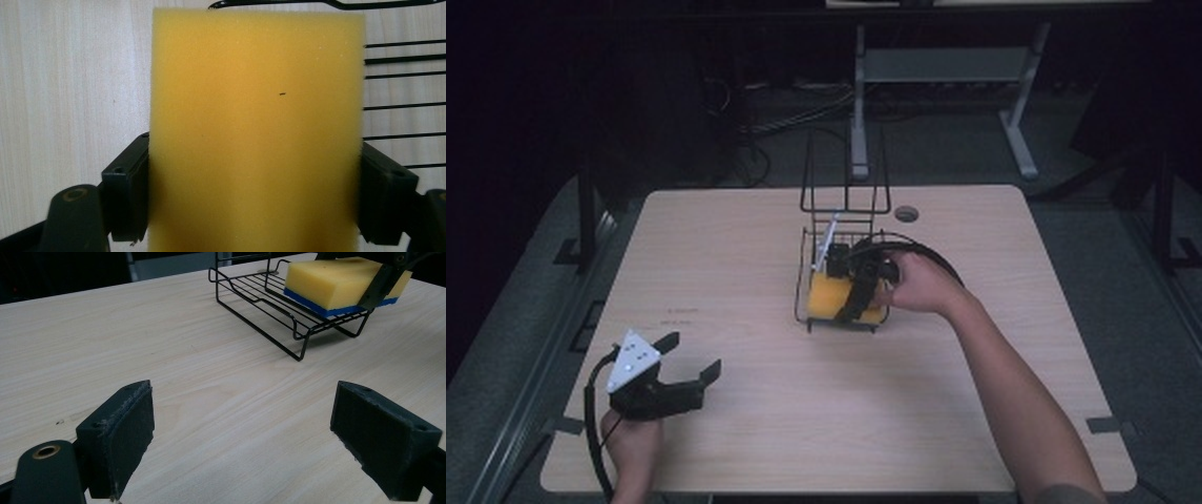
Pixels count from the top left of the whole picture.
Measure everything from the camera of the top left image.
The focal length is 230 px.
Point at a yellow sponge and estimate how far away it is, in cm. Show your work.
Location: (257, 130)
Endpoints: (150, 130), (358, 135)
Size in the image = √((358 - 150)² + (135 - 130)²) = 208 px
Physical size ≈ 6.7 cm
Distance from the camera = focal length · physical size / size in the image = 230 · 6.7 / 208 = 7.4 cm
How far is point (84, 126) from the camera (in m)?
0.166
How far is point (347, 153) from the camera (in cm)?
7.4
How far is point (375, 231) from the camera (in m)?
0.069
